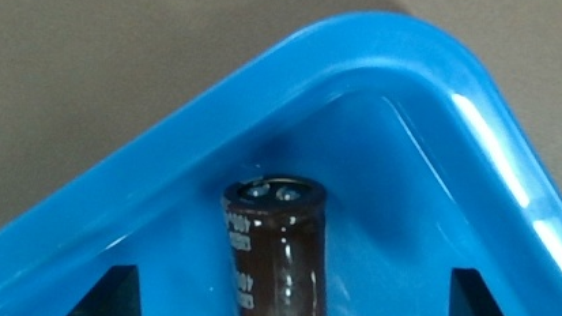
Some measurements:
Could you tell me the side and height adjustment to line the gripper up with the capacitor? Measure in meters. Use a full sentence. Aligning the claw with the capacitor in the gripper's frame takes 0.003 m left and 0.014 m up.
